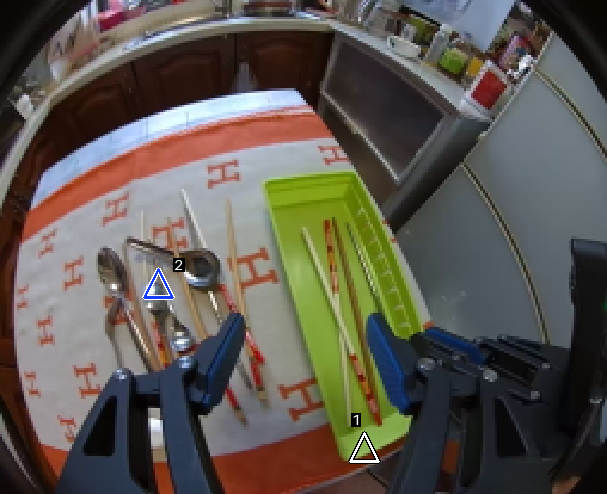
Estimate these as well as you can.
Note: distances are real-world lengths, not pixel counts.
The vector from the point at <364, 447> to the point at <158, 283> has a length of 27.7 centimetres.
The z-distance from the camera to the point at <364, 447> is 16.0 centimetres.
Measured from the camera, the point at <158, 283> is 22.9 centimetres away.
